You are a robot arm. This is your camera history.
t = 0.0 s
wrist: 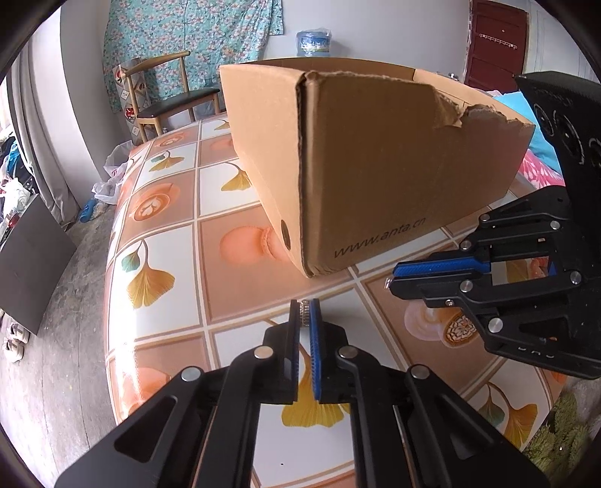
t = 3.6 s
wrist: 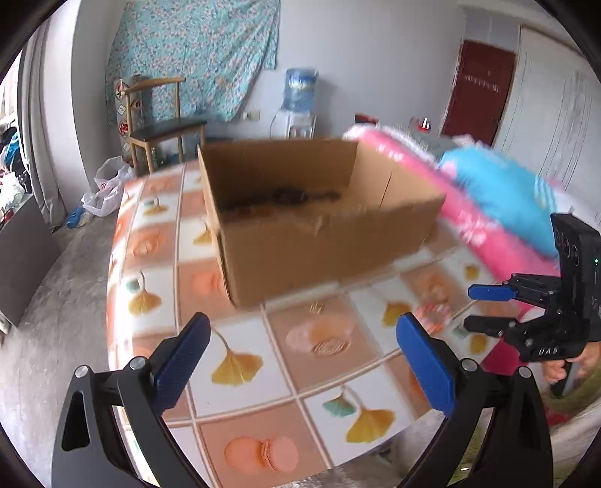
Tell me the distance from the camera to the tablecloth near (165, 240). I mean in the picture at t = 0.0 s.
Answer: 17.2 cm
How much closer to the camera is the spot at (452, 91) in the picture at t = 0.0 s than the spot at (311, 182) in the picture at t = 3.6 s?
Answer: 22.0 cm
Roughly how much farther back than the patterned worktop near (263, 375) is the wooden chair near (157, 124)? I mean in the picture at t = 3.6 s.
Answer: 86.1 cm
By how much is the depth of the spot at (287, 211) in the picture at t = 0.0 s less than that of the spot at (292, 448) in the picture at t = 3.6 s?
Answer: 3.1 cm
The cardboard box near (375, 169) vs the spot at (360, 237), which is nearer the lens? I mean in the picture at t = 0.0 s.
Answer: The cardboard box near (375, 169)
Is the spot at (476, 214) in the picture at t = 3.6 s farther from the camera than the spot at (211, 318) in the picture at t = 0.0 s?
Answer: Yes
